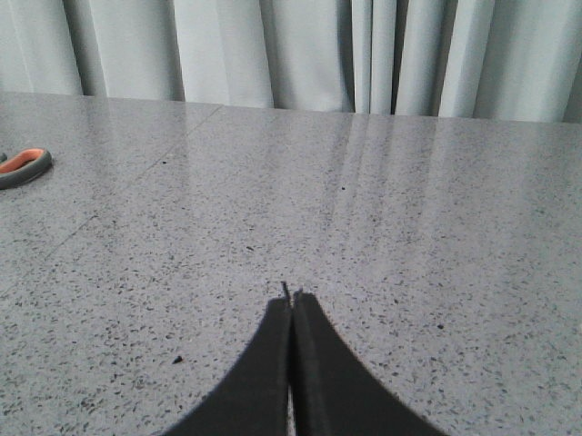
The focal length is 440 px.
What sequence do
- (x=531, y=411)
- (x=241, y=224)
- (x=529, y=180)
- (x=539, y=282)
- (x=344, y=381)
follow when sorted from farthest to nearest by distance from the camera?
(x=529, y=180) > (x=241, y=224) > (x=539, y=282) > (x=531, y=411) > (x=344, y=381)

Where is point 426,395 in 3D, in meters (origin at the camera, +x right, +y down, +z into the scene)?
(0.057, 0.081, 0.195)

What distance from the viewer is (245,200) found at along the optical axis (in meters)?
0.364

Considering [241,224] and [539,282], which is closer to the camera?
[539,282]

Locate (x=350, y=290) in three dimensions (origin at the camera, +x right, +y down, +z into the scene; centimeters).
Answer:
(3.3, 4.8, 26.0)

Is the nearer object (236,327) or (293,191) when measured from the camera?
(236,327)

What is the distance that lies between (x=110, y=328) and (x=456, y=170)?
0.336 metres

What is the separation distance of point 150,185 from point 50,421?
9.12 inches

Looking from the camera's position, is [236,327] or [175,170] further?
[175,170]

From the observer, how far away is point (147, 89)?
2.162 ft

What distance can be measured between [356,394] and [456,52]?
23.72 inches

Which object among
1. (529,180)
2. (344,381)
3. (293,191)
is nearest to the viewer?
(344,381)

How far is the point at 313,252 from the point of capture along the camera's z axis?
0.967 feet

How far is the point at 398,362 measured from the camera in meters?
0.211

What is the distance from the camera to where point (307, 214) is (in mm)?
343

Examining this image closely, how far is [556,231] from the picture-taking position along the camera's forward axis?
32.6 centimetres

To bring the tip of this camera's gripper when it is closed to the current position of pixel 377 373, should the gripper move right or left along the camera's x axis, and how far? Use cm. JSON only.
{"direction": "right", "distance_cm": 3.8}

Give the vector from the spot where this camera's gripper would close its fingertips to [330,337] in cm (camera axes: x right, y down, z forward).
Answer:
(0.7, -0.6, -2.7)

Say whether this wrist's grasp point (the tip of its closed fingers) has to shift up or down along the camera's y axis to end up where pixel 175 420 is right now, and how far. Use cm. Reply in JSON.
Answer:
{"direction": "down", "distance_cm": 5.4}

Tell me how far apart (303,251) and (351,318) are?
0.070 meters

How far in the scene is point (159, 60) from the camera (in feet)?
2.120

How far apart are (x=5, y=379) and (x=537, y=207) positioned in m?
0.370

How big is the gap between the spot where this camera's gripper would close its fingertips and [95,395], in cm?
12.4

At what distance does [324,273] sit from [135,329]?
0.365 ft

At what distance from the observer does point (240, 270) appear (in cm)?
27.5

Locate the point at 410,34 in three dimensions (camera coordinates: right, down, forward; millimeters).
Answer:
(155, -233, 598)

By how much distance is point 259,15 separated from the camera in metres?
0.602
